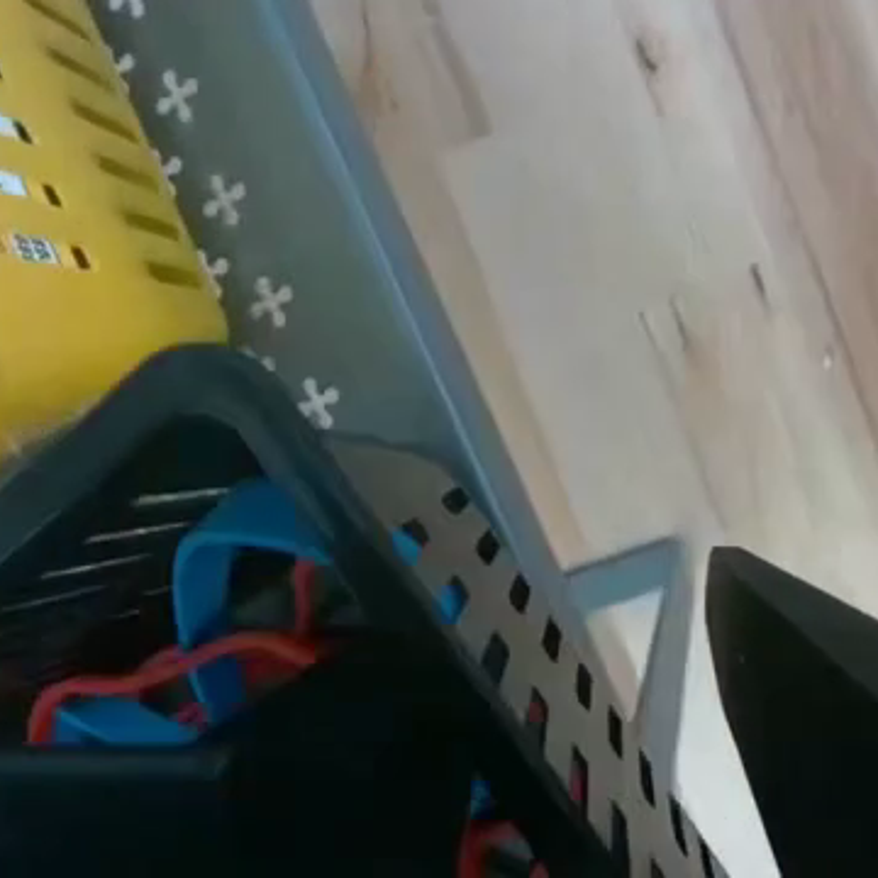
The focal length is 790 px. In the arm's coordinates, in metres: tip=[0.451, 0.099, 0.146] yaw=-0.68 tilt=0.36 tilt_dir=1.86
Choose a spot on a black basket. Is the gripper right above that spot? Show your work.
Black basket: at (484, 613)
Where the gripper would land: (607, 584)
Error right in the image ≈ -0.008 m
Error up in the image ≈ 0.004 m
Image right, in the arm's axes = (cos(yaw), sin(yaw)) = (cos(-0.68), sin(-0.68)) = (0.778, -0.629)
Image up, in the arm's axes = (-sin(yaw), cos(yaw)) = (0.629, 0.778)
Move = error right × image right + error up × image up = -0.008 × (0.778, -0.629) + 0.004 × (0.629, 0.778) = (-0.004, 0.008) m
Target = tip + move = (0.451, 0.099) + (-0.004, 0.008) = (0.447, 0.107) m
Distance to move = √((-0.004)² + 0.008²) = 0.009 m
Lined up (within 0.02 m)? 0.009 < 0.02, so yes
